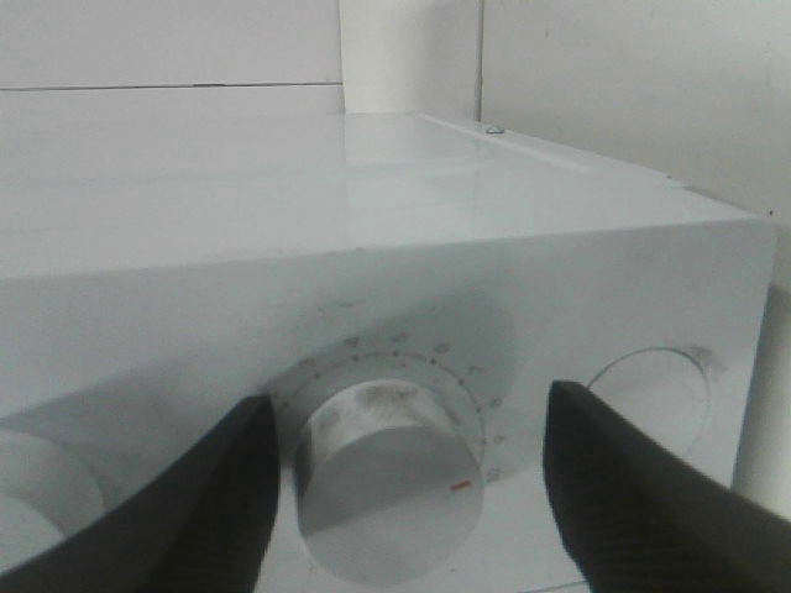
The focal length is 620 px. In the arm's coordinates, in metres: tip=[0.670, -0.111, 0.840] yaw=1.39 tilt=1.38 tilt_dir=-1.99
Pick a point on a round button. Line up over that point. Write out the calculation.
Round button: at (649, 395)
Spot straight below the gripper: (397, 434)
Gap right in the image ~ -0.005 m (measured parallel to the ground, though from here the point appears right of the landing spot)
Gap up in the image ~ 0.002 m
Image right, in the arm's axes = (cos(yaw), sin(yaw)) = (cos(1.39), sin(1.39)) = (0.180, 0.984)
Image up, in the arm's axes = (-sin(yaw), cos(yaw)) = (-0.984, 0.180)
Move = gap right * image right + gap up * image up = -0.005 * (0.180, 0.984) + 0.002 * (-0.984, 0.180) = (-0.003, -0.005) m
Target = tip + move = (0.670, -0.111) + (-0.003, -0.005) = (0.667, -0.116) m
Length of the move = sqrt((-0.003)**2 + (-0.005)**2) = 0.006 m
Lined up to begin with (within 0.02 m)? 0.006 < 0.02, so yes
